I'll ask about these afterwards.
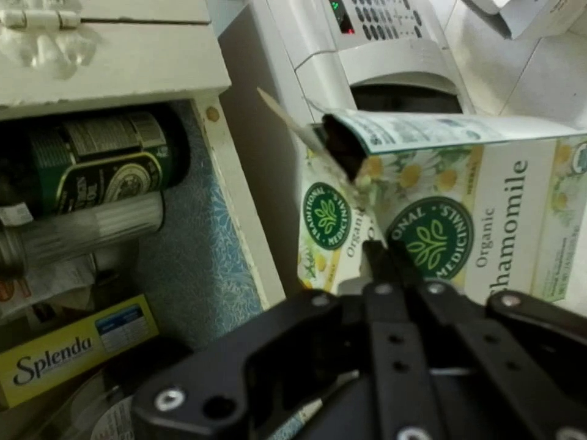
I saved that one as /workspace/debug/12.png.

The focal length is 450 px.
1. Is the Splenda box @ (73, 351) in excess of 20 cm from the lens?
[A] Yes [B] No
A
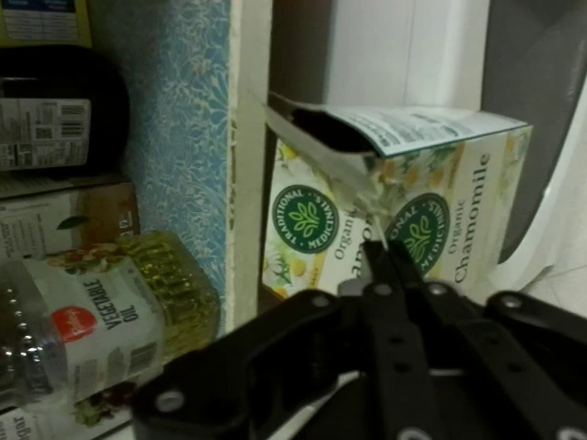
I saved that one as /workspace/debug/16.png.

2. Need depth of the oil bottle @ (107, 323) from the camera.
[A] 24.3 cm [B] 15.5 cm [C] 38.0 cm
A
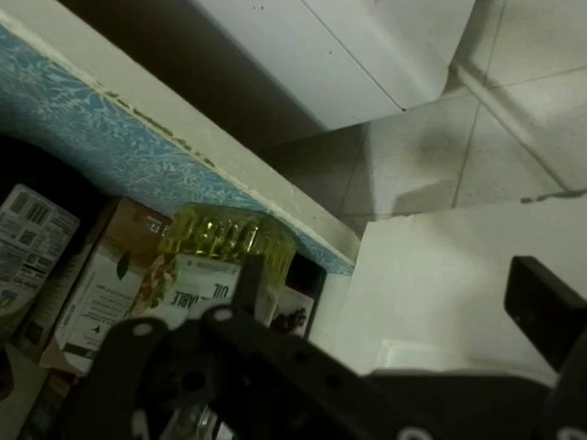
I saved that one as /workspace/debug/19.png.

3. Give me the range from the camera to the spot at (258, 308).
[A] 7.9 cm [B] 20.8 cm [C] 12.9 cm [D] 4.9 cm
C
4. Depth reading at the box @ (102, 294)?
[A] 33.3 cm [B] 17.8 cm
A
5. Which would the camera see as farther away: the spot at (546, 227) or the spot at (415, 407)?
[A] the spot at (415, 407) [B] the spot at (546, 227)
B
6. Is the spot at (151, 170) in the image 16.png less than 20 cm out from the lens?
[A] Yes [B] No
B
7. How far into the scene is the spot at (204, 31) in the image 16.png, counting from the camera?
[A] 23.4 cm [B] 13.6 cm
A
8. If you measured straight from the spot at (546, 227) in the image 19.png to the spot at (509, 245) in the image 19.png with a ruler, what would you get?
1.8 cm
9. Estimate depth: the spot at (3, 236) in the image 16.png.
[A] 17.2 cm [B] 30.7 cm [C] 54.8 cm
B
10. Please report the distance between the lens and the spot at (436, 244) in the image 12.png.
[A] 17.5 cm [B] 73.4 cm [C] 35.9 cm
A
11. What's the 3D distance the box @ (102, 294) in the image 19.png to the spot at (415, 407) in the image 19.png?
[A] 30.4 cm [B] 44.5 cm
A
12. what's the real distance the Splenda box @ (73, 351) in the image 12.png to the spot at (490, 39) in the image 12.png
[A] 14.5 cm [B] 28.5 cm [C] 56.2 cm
C
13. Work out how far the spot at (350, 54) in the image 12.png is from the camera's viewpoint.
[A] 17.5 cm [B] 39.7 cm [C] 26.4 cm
B
